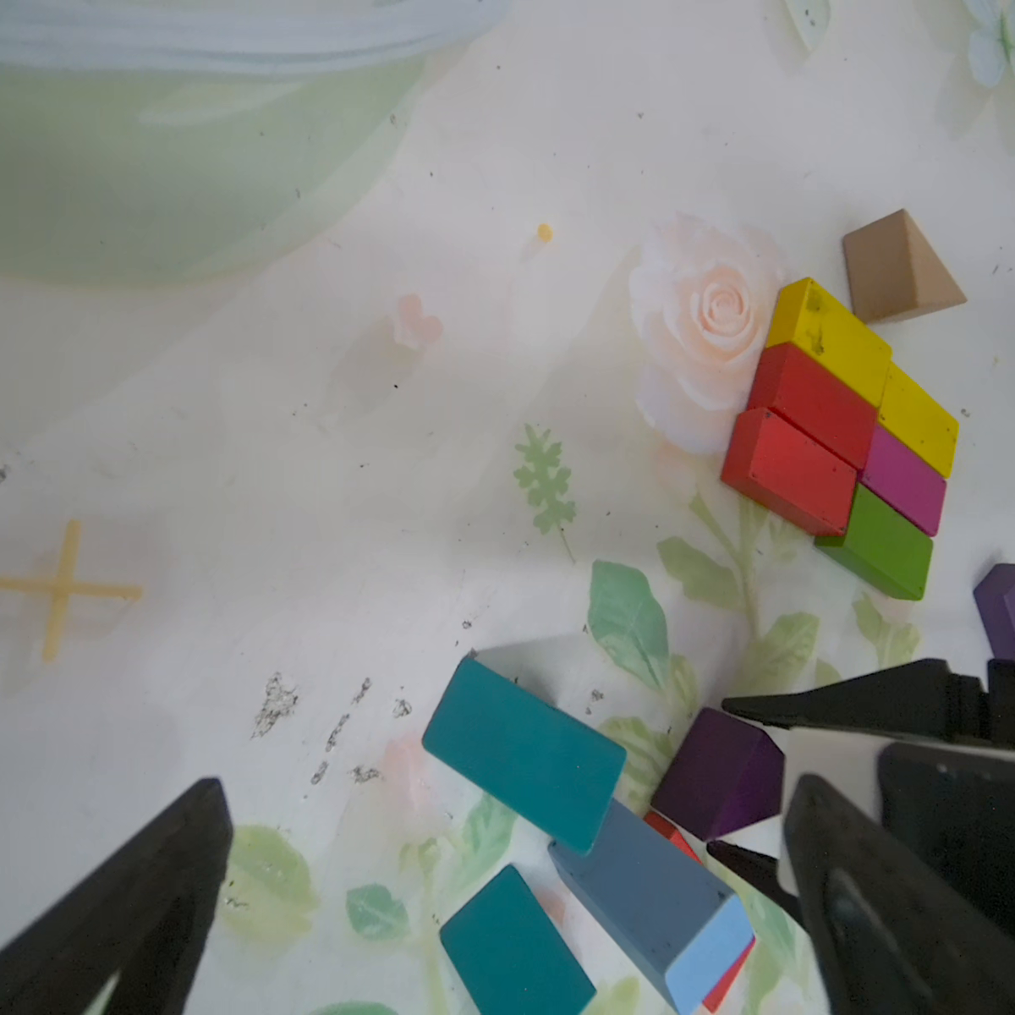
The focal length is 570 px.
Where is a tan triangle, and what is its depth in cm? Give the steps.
Location: (898, 269)
Edge pixels: (884, 216), (913, 317)
Span in the image = √((913 − 884)² + (317 − 216)²) = 105 px
Actual span ≈ 4.6 cm
Distance from the camera = focal length × actual span ÷ span in the image = 570 × 4.6 ÷ 105 = 25.0 cm
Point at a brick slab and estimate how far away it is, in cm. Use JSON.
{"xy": [842, 430], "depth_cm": 24.9}
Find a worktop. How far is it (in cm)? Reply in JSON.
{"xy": [249, 438], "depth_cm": 16.1}
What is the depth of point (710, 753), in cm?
21.0
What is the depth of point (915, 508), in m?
0.268
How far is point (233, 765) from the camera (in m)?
0.155
